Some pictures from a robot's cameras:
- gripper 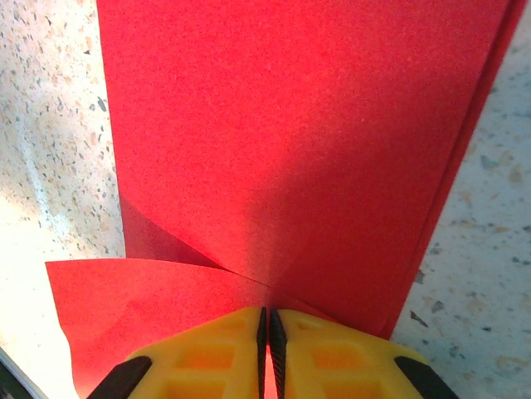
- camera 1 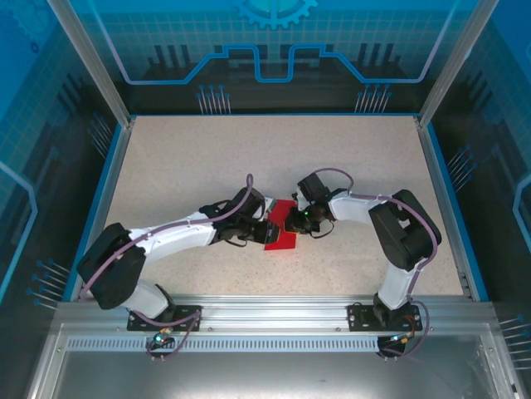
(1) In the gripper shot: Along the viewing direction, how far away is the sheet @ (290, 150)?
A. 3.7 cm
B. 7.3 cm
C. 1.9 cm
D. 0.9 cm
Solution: B. 7.3 cm
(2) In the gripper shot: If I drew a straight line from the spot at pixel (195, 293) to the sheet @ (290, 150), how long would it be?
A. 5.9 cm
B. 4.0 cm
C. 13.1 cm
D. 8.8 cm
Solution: A. 5.9 cm
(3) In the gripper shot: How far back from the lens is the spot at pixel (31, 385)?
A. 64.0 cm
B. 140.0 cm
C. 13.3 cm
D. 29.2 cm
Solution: D. 29.2 cm
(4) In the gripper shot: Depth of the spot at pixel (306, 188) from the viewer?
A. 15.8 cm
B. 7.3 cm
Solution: B. 7.3 cm
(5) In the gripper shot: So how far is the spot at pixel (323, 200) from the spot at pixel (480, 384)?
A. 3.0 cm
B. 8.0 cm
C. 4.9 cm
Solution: C. 4.9 cm
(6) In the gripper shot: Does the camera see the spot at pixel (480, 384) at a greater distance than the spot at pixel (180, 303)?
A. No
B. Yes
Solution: A. No
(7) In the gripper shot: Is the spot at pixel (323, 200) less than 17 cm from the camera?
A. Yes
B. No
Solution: A. Yes
